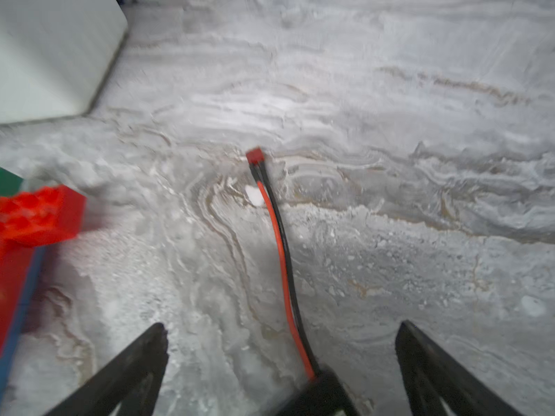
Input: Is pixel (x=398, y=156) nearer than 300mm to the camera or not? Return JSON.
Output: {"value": true}
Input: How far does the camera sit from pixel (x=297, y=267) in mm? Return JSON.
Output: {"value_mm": 159}
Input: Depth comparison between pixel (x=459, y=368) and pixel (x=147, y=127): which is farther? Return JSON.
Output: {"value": "pixel (x=147, y=127)"}
